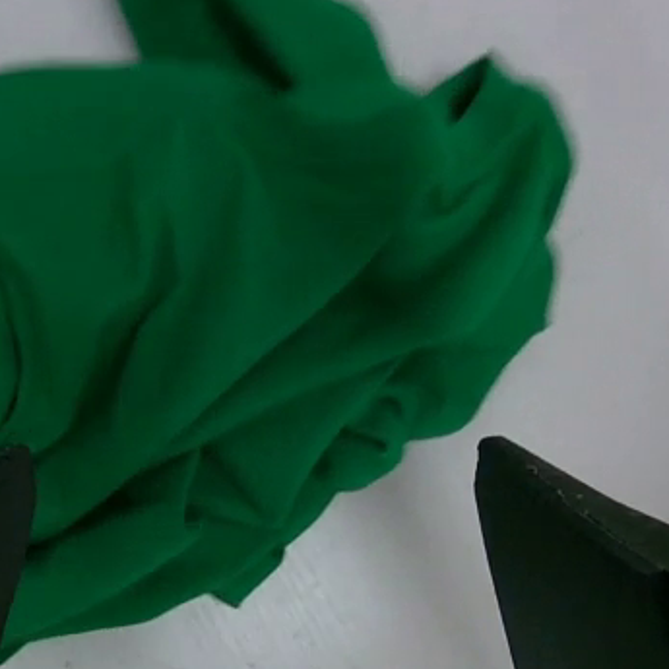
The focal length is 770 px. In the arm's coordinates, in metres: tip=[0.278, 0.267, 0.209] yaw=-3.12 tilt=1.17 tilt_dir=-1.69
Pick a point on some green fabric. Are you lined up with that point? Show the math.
Green fabric: pixel (214, 268)
Where the gripper would land, going straight down: (151, 512)
Error right in the picture ≈ 0.015 m
Error up in the picture ≈ 0.084 m
Picture right, in the arm's axes = (cos(yaw), sin(yaw)) = (cos(-3.12), sin(-3.12)) = (-1.000, -0.022)
Picture up, in the arm's axes = (-sin(yaw), cos(yaw)) = (0.022, -1.000)
Move = error right × picture right + error up × picture up = 0.015 × (-1.000, -0.022) + 0.084 × (0.022, -1.000) = (-0.013, -0.084) m
Goal = tip + move = (0.278, 0.267) + (-0.013, -0.084) = (0.265, 0.183) m
Distance to move = √((-0.013)² + (-0.084)²) = 0.085 m
Lined up (within 0.02 m)? 0.085 ≥ 0.02, so no
